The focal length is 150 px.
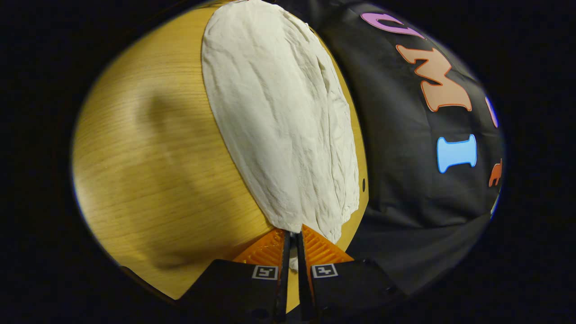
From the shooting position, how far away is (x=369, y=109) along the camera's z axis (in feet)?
1.649

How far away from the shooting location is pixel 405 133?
42.2 cm

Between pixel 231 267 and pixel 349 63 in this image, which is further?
pixel 349 63

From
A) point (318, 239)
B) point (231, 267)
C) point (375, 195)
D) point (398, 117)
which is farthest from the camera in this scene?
point (375, 195)

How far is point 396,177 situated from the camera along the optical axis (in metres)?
0.516

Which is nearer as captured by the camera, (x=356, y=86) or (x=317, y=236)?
(x=317, y=236)

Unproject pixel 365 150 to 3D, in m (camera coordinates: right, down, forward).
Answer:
(0.348, -0.074, 0.583)

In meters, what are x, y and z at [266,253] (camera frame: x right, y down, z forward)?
(-0.015, 0.067, 0.080)

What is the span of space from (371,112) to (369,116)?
0.078 feet

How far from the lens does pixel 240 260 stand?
2.72 inches

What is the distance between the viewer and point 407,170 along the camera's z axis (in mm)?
464

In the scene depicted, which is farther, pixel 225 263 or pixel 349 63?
pixel 349 63

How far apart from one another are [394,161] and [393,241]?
511 millimetres

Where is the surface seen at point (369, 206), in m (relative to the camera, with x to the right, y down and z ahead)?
(0.440, 0.254, 0.664)

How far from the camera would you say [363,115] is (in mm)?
536

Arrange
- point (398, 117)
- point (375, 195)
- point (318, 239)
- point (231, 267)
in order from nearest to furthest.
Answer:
point (231, 267), point (318, 239), point (398, 117), point (375, 195)

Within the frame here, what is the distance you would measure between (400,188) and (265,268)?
2.319ft

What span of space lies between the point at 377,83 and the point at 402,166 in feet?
1.375

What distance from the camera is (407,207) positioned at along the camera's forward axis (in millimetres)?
519

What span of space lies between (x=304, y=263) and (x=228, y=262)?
0.150ft

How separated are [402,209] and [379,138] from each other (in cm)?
44.0

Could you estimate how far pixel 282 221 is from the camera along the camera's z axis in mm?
113

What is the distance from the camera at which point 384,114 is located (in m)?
0.466
